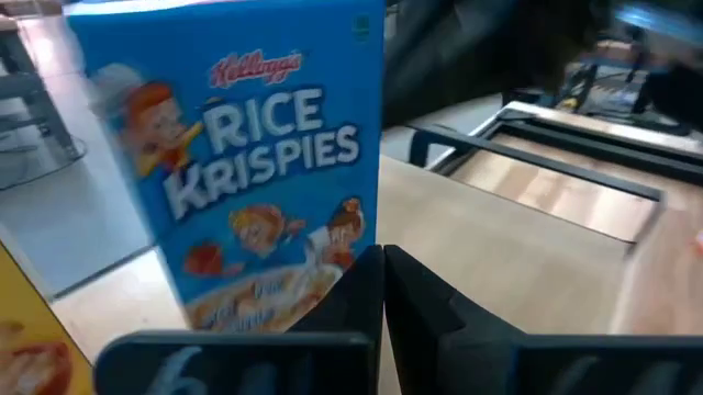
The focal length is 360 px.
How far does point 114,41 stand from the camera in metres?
0.07

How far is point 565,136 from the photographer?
2.028 ft

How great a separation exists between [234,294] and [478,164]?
1.706 feet

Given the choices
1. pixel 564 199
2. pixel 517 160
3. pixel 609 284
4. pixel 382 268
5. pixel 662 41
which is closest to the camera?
pixel 382 268

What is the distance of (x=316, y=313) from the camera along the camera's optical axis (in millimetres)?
64

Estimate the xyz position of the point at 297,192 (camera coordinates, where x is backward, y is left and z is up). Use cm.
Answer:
(-10.7, 1.7, 0.2)

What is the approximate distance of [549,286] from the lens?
16.7cm

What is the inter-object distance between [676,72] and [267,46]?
0.13 meters

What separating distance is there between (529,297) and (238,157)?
0.465ft

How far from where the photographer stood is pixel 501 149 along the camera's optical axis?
59.6 cm

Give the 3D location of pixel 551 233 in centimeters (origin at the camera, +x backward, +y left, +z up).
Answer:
(-19.9, -11.1, -1.8)

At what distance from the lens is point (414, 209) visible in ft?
0.71

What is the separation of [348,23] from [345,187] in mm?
48

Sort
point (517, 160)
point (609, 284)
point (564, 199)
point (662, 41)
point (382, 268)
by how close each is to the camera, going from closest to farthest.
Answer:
point (382, 268)
point (662, 41)
point (609, 284)
point (564, 199)
point (517, 160)

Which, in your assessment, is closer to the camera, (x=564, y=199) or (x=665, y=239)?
(x=665, y=239)

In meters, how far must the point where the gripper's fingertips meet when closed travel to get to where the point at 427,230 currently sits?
0.10

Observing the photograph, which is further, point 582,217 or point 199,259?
point 582,217

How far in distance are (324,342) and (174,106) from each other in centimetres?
7.0

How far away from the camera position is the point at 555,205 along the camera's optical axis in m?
0.48

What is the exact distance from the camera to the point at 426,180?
24.4 cm

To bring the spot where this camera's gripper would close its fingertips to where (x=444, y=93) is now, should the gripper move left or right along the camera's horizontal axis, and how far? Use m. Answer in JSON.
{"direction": "right", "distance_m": 0.024}

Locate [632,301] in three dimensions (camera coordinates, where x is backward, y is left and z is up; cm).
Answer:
(-34.5, -27.3, -9.8)

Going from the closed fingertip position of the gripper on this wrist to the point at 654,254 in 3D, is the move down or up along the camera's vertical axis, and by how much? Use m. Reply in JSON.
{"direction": "down", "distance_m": 0.041}

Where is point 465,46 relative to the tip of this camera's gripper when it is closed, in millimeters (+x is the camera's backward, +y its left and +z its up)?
(-14, -29, 73)

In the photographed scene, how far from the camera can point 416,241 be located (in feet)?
0.63

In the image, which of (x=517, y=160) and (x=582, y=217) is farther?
(x=517, y=160)

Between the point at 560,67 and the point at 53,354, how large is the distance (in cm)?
19.8
